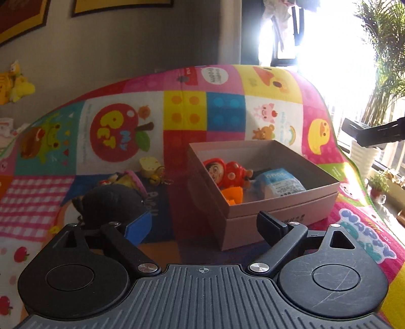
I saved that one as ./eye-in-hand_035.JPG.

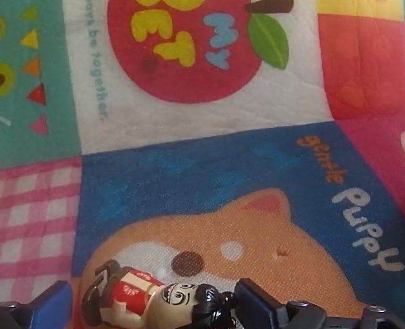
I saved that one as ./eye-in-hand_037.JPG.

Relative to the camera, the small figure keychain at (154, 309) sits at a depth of 131 mm.
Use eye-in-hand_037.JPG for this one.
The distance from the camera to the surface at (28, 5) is 241 mm.
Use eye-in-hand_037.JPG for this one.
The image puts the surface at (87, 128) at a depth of 254 mm.
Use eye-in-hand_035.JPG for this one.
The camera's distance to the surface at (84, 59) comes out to 899 mm.
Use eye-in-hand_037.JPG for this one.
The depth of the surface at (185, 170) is 239 mm.
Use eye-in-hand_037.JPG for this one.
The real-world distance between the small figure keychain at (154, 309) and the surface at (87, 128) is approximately 164 mm.
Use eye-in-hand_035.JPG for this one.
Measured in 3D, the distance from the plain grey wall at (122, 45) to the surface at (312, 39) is 2489 mm.
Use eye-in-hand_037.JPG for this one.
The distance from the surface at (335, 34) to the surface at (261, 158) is 131 mm.
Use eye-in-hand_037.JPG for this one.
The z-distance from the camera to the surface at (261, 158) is 244 mm.
